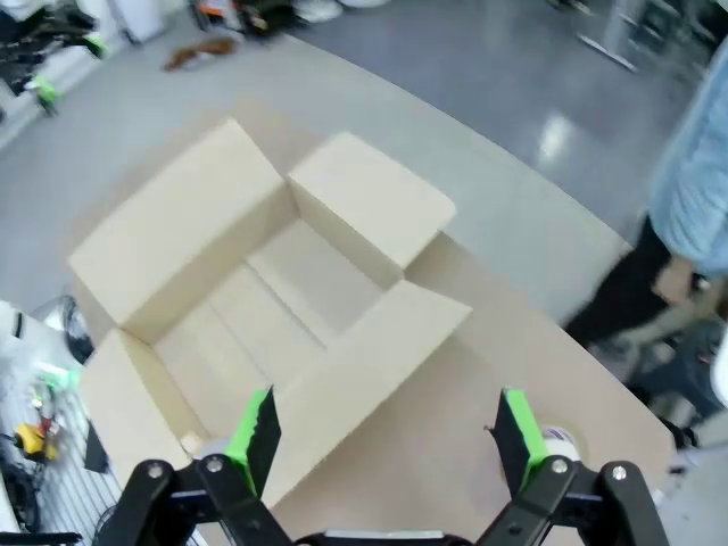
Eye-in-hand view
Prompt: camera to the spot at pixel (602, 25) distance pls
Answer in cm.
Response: Approximately 248.8 cm.

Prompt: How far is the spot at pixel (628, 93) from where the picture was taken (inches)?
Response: Depth: 81.8 in.

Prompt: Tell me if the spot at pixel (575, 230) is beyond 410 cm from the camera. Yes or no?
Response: No.

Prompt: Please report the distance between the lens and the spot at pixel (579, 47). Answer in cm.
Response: The depth is 233.8 cm.

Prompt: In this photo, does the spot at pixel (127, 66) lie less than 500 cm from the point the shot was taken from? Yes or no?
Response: Yes.

